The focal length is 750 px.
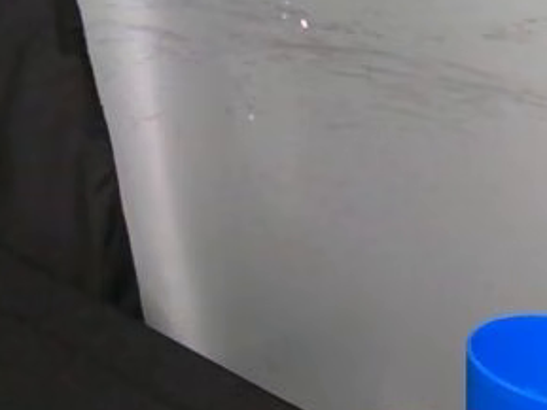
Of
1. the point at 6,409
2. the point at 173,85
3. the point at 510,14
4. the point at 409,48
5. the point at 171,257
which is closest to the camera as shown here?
the point at 6,409

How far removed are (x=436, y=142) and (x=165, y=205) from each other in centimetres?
46.3

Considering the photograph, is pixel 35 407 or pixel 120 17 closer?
pixel 35 407

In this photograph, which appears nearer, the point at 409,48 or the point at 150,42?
the point at 409,48

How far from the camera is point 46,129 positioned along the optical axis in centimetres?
90.1

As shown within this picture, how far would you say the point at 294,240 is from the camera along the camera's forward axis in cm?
87.8

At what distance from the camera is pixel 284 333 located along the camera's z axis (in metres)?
0.955

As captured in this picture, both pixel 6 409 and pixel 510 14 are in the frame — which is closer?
pixel 6 409

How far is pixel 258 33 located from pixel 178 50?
0.138 m

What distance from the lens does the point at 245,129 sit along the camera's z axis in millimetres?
878

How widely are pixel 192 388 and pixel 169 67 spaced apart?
1.726ft

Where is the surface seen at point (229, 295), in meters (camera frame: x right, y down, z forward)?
(-0.056, 0.122, 1.012)

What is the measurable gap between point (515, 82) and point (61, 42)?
0.519m

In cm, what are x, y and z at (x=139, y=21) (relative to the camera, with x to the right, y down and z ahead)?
(-16.0, -22.3, 95.1)

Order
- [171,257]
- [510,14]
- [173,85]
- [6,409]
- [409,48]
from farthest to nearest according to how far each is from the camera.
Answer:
[171,257] → [173,85] → [409,48] → [510,14] → [6,409]

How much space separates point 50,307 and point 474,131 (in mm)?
387

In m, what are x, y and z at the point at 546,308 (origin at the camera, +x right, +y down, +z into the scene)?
(0.251, 0.096, 0.659)

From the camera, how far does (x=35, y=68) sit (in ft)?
2.890

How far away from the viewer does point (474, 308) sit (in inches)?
28.34

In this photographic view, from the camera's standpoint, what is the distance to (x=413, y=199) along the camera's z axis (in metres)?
0.731

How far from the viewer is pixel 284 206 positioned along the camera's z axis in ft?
2.859

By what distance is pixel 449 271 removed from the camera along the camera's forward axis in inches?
28.62

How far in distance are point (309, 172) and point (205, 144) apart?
17.2 cm
